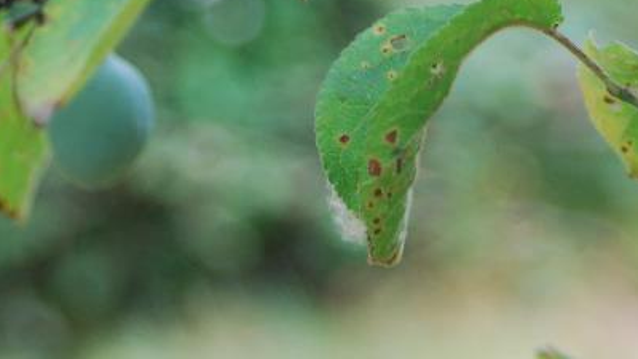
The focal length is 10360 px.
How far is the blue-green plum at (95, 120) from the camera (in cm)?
233.0
